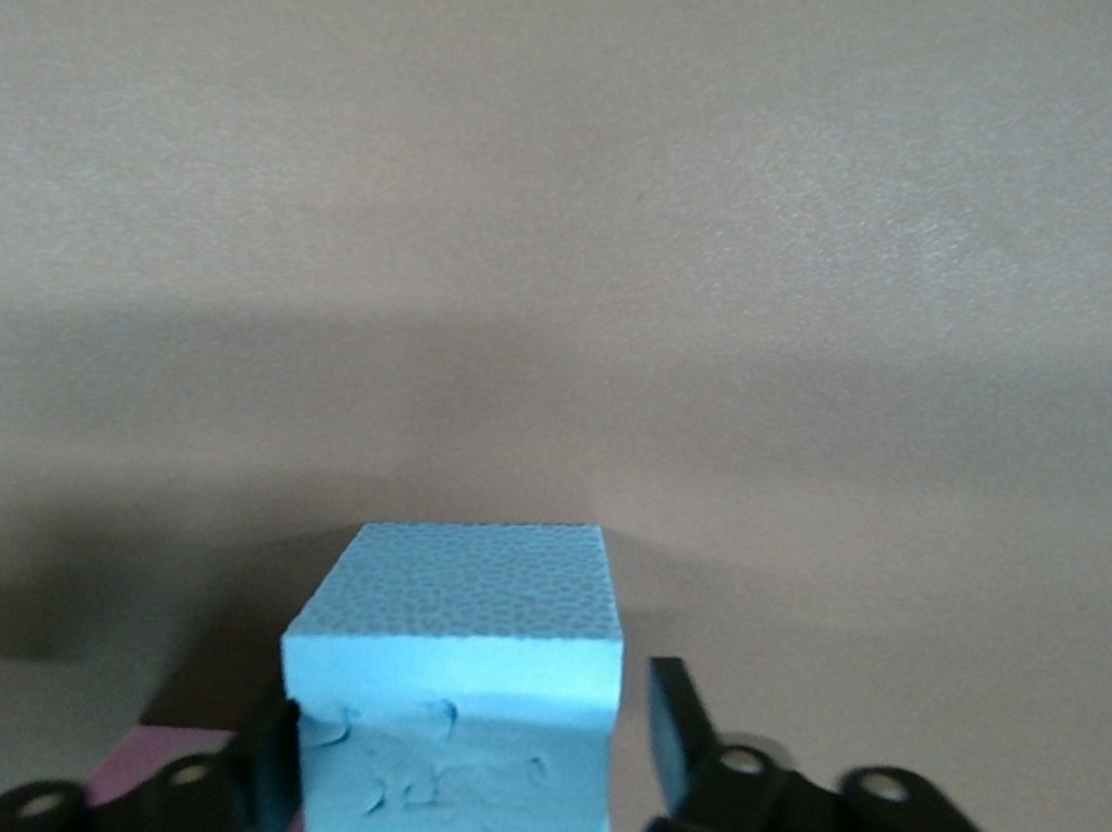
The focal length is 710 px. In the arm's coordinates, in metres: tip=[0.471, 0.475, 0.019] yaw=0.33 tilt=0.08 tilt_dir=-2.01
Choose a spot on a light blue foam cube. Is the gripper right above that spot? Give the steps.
Light blue foam cube: pixel (450, 679)
Where the gripper would land: (485, 683)
Gap right in the image ≈ 0.000 m
Gap up in the image ≈ 0.024 m
Image right, in the arm's axes = (cos(yaw), sin(yaw)) = (cos(0.33), sin(0.33)) = (0.946, 0.324)
Image up, in the arm's axes = (-sin(yaw), cos(yaw)) = (-0.324, 0.946)
Move = gap right * image right + gap up * image up = 0.000 * (0.946, 0.324) + 0.024 * (-0.324, 0.946) = (-0.008, 0.023) m
New position = tip + move = (0.471, 0.475) + (-0.008, 0.023) = (0.463, 0.498) m
Distance to move = sqrt((-0.008)^2 + 0.023^2) = 0.024 m
Lined up (within 0.02 m)? 0.024 >= 0.02, so no
